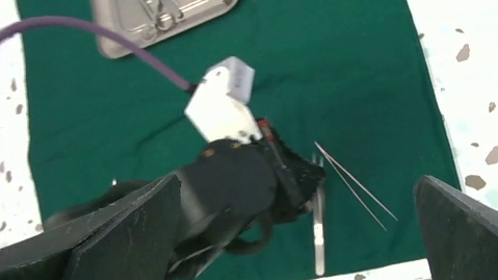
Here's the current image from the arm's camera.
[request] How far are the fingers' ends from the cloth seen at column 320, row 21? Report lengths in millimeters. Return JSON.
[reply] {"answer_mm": 400}
